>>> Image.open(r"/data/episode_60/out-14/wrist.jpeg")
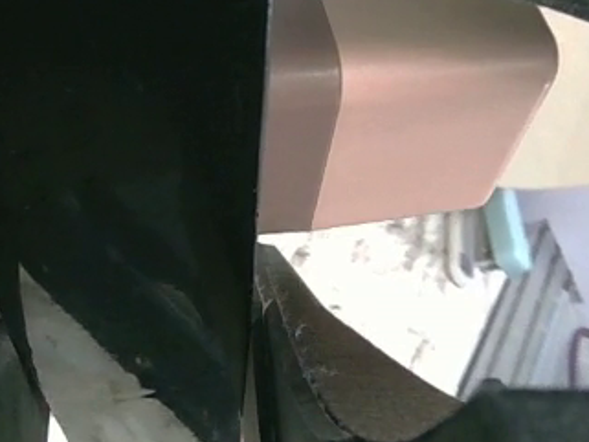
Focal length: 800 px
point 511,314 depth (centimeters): 66.2
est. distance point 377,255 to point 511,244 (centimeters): 11.3
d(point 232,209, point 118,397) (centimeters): 4.4
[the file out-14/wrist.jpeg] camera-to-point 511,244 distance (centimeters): 57.1
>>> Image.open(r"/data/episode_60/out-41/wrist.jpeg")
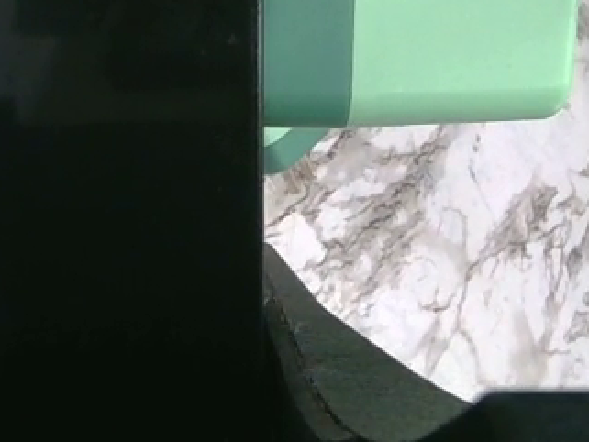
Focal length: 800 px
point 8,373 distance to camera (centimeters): 9.0
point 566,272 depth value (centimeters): 57.0
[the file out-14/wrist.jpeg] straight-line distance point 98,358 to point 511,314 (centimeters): 59.6
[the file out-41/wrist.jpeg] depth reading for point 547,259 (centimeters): 55.3
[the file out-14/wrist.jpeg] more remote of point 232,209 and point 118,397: point 118,397
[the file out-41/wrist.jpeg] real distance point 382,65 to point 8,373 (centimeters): 6.1
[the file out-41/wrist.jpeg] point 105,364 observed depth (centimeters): 9.1
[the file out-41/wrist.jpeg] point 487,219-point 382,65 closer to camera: point 382,65
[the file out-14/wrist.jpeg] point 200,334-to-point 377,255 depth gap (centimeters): 41.2
